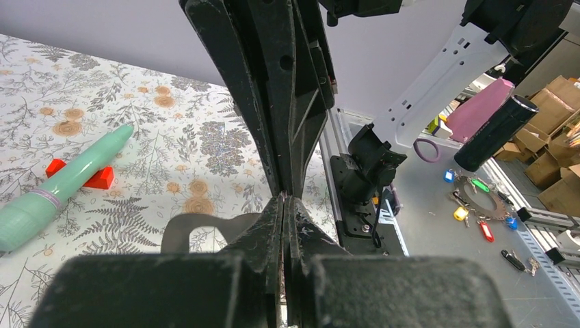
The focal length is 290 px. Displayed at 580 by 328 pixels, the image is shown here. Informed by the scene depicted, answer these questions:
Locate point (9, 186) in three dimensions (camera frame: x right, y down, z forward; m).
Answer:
(-0.380, 0.027, 0.392)

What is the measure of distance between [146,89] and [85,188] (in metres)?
0.280

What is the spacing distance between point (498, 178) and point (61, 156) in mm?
1011

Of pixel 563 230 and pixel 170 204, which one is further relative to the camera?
pixel 563 230

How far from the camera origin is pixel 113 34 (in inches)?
25.23

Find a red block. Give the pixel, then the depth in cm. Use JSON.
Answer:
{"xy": [100, 179], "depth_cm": 41.9}

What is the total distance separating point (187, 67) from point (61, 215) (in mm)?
447

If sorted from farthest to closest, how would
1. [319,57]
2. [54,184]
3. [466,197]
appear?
[466,197] → [54,184] → [319,57]

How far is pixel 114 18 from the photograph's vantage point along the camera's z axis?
619mm

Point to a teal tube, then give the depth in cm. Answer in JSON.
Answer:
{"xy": [65, 183], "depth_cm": 38.3}

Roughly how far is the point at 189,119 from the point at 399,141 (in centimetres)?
40.6

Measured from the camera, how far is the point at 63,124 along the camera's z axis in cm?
49.1

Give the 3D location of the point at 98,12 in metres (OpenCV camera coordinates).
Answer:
(-0.403, -0.324, 0.609)

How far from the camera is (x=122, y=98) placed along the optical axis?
0.580m

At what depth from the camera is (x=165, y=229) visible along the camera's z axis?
41.7cm

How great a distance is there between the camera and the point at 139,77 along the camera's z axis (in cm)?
64.5

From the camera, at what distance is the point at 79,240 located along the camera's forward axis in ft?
1.220

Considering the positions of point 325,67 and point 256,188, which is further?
point 256,188

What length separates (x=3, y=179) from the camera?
0.396 meters
